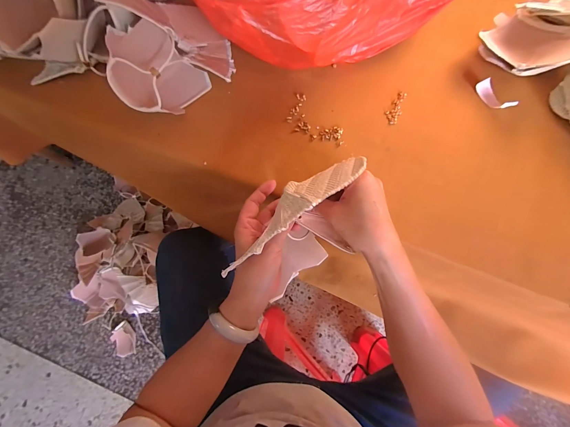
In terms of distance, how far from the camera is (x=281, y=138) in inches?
15.00

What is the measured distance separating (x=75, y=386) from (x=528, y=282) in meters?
1.32

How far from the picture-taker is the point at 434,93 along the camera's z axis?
1.281ft

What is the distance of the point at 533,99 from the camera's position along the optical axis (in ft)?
1.27

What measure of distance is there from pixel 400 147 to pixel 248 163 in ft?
0.71

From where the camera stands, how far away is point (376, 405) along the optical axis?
1.399 feet

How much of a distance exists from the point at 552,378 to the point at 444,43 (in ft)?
1.83

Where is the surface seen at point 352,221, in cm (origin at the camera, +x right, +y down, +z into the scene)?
(7.1, 0.9, 27.9)

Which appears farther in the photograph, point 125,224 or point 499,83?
point 125,224

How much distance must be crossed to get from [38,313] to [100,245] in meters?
0.33

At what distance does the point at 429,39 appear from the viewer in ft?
1.38

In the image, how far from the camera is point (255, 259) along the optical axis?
295 millimetres

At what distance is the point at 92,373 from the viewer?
93.7cm

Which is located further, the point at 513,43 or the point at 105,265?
the point at 105,265

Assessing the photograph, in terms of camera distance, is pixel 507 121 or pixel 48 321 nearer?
pixel 507 121

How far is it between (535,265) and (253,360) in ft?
1.41

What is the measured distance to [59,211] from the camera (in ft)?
3.46

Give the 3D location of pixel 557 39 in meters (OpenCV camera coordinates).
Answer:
(0.395, -0.253, 0.380)

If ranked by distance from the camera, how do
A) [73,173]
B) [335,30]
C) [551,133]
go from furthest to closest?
[73,173] → [551,133] → [335,30]

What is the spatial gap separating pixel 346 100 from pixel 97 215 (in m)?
1.12

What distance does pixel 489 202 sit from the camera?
354mm

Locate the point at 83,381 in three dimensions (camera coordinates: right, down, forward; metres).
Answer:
(-0.722, 0.600, 0.939)

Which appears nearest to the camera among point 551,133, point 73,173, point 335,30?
point 335,30
